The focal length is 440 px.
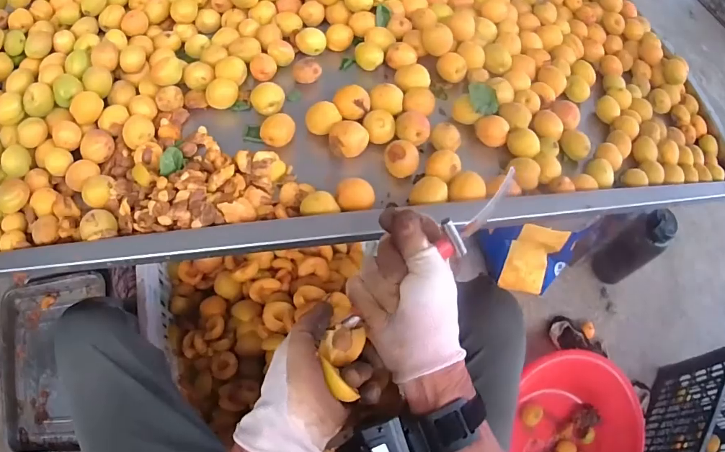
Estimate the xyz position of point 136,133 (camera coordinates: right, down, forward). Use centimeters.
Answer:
(-27.6, -11.9, 48.9)

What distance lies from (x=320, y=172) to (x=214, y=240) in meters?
0.17

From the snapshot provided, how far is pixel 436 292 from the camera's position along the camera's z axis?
32.3cm

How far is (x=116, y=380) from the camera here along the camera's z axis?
1.174ft

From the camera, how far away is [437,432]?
0.982 ft

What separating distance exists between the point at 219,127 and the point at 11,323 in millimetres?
689

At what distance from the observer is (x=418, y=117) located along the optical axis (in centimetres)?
53.8

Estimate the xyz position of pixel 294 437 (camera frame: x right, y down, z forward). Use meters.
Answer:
(-0.044, 0.150, 0.286)

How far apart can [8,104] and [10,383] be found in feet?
2.09

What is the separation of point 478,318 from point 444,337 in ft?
0.51

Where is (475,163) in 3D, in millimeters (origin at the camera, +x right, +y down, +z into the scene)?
(154, -84, 581)

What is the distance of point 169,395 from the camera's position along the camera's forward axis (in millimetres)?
415

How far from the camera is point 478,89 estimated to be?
0.56 metres

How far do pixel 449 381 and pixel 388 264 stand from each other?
0.335 ft

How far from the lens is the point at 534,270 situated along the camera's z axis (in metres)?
0.90

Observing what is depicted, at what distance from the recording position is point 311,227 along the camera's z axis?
1.427 feet

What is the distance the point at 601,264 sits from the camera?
3.192ft

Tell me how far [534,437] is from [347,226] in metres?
0.68
